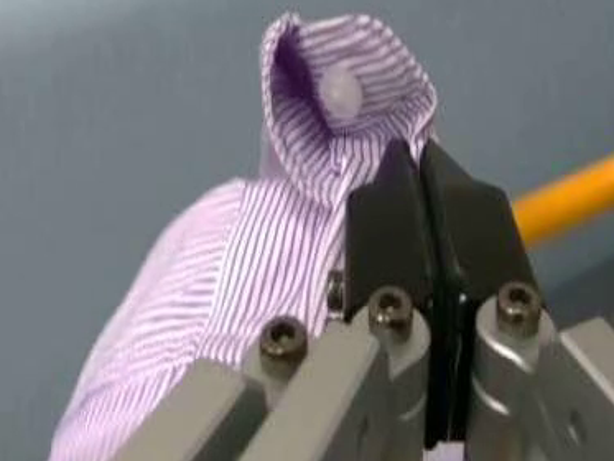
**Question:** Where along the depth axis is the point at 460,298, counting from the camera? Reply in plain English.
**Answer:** The z-distance from the camera to the point at 460,298 is 9.7 cm.

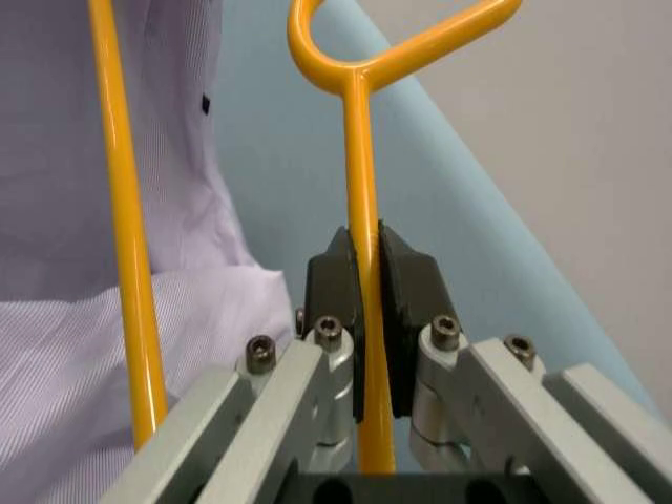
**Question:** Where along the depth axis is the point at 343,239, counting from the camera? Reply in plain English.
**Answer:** The z-distance from the camera to the point at 343,239 is 12.4 cm.

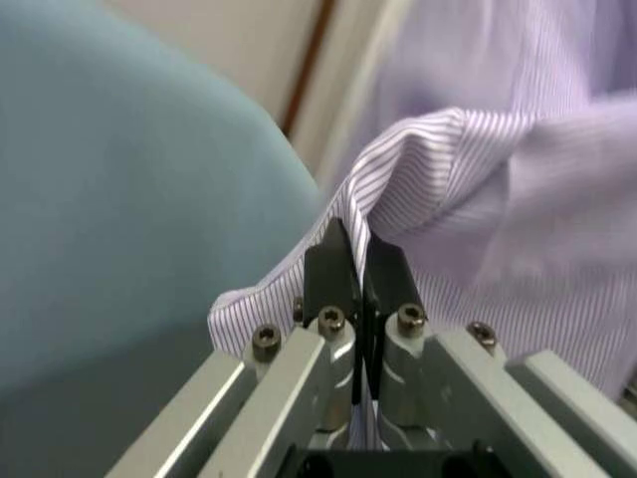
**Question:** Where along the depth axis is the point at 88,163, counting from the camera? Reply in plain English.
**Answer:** The z-distance from the camera to the point at 88,163 is 39.8 cm.

